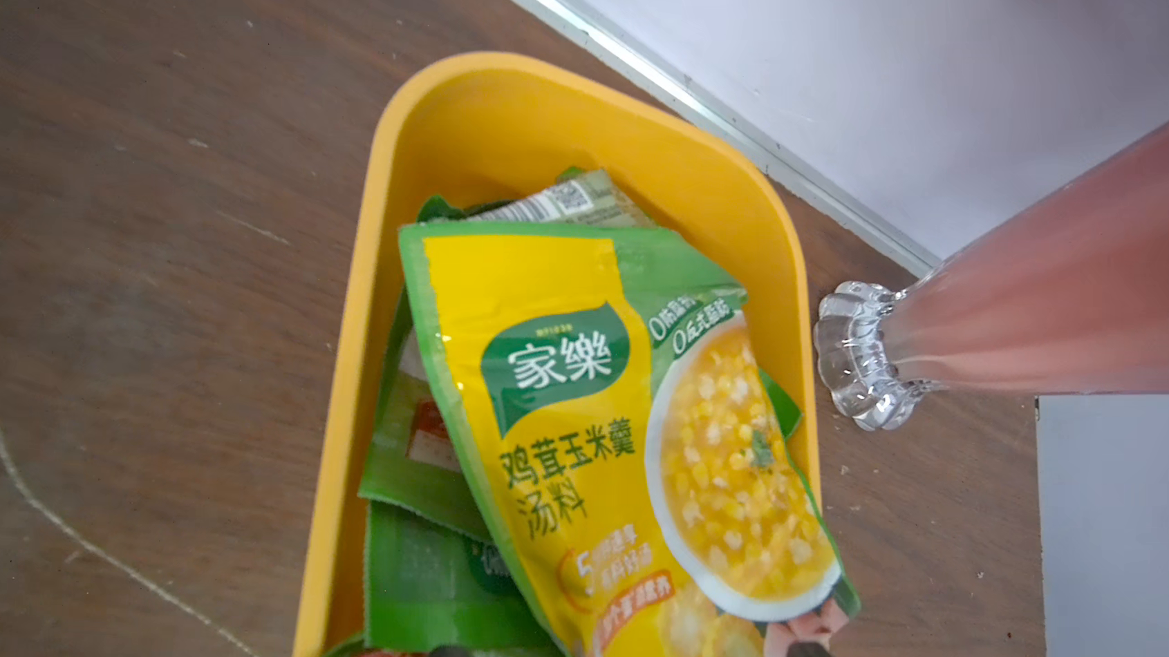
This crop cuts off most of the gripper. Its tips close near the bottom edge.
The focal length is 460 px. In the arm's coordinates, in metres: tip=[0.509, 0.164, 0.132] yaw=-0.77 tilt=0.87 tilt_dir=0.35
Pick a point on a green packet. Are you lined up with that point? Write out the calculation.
Green packet: at (655, 526)
Going straight down, the gripper lands at: (563, 633)
Offset right in the picture ≈ 0.027 m
Offset up in the picture ≈ 0.025 m
Picture right, in the arm's axes = (cos(yaw), sin(yaw)) = (cos(-0.77), sin(-0.77)) = (0.718, -0.696)
Picture up, in the arm's axes = (-sin(yaw), cos(yaw)) = (0.696, 0.718)
Move = offset right · picture right + offset up · picture up = 0.027 · (0.718, -0.696) + 0.025 · (0.696, 0.718) = (0.037, -0.001) m
Goal = tip + move = (0.509, 0.164) + (0.037, -0.001) = (0.546, 0.163) m
Length of the move = √(0.037² + (-0.001)²) = 0.037 m
Lined up (within 0.02 m)? 0.037 ≥ 0.02, so no
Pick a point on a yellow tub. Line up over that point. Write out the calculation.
Yellow tub: at (493, 120)
Going straight down, the gripper lands at: (563, 633)
Offset right in the picture ≈ -0.024 m
Offset up in the picture ≈ 0.157 m
Picture right, in the arm's axes = (cos(yaw), sin(yaw)) = (cos(-0.77), sin(-0.77)) = (0.718, -0.696)
Picture up, in the arm's axes = (-sin(yaw), cos(yaw)) = (0.696, 0.718)
Move = offset right · picture right + offset up · picture up = -0.024 · (0.718, -0.696) + 0.157 · (0.696, 0.718) = (0.092, 0.129) m
Goal = tip + move = (0.509, 0.164) + (0.092, 0.129) = (0.601, 0.293) m
Length of the move = √(0.092² + 0.129²) = 0.158 m
Lined up to begin with (within 0.02 m)? 0.158 ≥ 0.02, so no
